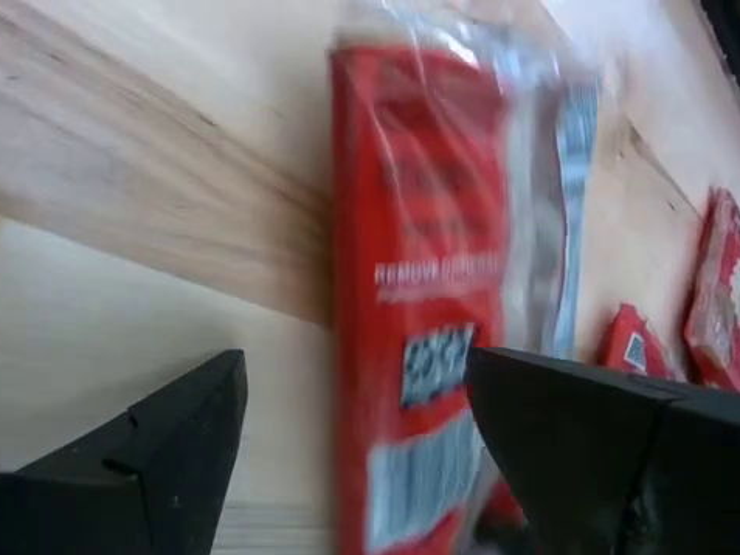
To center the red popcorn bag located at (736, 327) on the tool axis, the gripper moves 24.3cm right and 6.7cm down.
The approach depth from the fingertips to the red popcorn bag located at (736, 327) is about 16.9cm.
